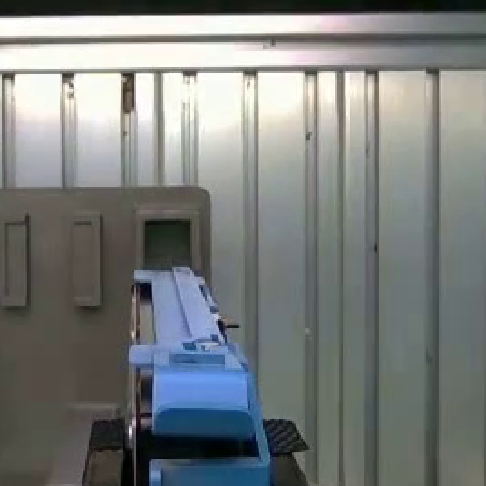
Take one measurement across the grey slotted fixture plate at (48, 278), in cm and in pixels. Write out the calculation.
Physical span: about 18.4 cm
Opposite edges: (50, 189), (50, 470)
Span in pixels = 470 - 189 = 281 px
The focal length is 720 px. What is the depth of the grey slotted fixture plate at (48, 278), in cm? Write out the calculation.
Depth = focal length * physical span / span in pixels = 720 * 18.4 / 281 = 47.1 cm
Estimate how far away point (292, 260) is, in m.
0.474
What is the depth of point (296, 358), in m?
0.474
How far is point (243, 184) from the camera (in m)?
0.474
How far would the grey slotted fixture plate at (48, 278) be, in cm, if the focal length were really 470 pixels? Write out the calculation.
Depth = focal length * physical span / span in pixels = 470 * 18.4 / 281 = 30.8 cm
